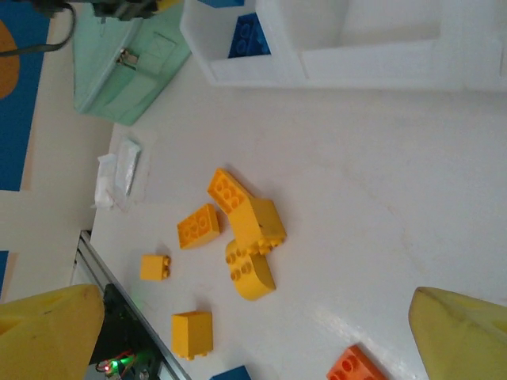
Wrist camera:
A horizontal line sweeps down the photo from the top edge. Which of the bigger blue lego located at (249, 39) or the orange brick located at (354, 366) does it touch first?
The bigger blue lego
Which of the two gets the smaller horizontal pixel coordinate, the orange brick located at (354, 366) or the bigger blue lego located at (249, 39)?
The bigger blue lego
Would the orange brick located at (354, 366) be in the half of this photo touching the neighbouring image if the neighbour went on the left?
No
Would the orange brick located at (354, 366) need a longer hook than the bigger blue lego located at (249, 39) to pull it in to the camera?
No
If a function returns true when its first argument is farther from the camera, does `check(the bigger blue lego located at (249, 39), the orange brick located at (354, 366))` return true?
Yes
